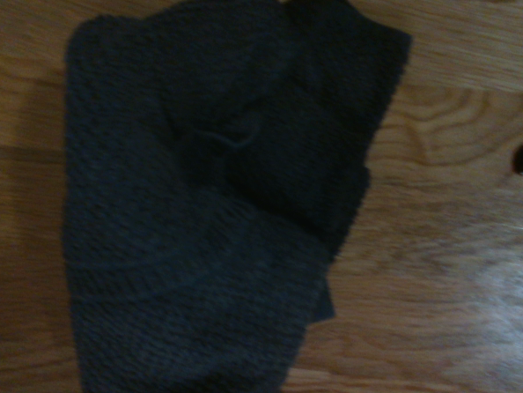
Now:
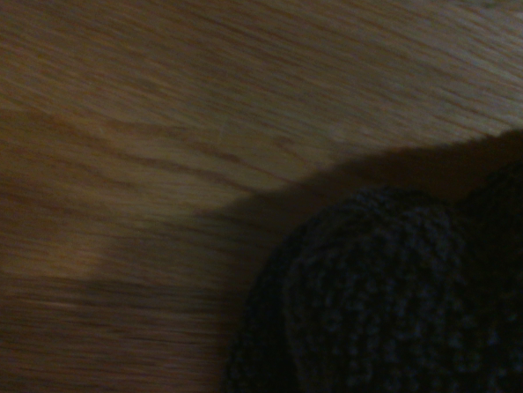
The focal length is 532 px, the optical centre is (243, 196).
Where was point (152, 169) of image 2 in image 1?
[28, 83]
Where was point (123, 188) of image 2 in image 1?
[11, 94]
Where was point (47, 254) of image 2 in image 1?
out of view
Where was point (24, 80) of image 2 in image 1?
out of view
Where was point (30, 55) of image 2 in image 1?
out of view
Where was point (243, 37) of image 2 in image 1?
[82, 8]
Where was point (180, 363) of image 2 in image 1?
[40, 189]
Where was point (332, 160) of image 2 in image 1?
hidden
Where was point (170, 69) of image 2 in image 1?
[40, 27]
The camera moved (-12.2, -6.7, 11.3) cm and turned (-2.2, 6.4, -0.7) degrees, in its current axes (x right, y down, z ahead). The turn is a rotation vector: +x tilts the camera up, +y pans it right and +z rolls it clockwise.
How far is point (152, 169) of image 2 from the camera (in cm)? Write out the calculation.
Match in image 1: (28, 83)
Lens distortion: small
Without the rotation = (28, 83) rotated by (2.2, -6.4, 0.7) degrees = (-46, 52)
Parallax in x = -46 - 152 = -198 px
Pixels from centre = -46 - 243 = -289 px
Depth = (focal length * move right - pixels from centre * move ahead) / parallax = (532 * (-12.2) - (-289) * 11.3) / (-198) = (-6490.4 - (-3265.7)) / (-198) = -3224.7 / (-198) = 16.3 cm
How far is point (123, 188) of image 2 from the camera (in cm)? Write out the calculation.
Match in image 1: (11, 94)
Lens distortion: small
Without the rotation = (11, 94) rotated by (2.2, -6.4, 0.7) degrees = (-65, 63)
Parallax in x = -65 - 123 = -188 px
Pixels from centre = -65 - 243 = -308 px
Depth = (focal length * move right - pixels from centre * move ahead) / parallax = (532 * (-12.2) - (-308) * 11.3) / (-188) = (-6490.4 - (-3480.4)) / (-188) = -3010 / (-188) = 16.0 cm
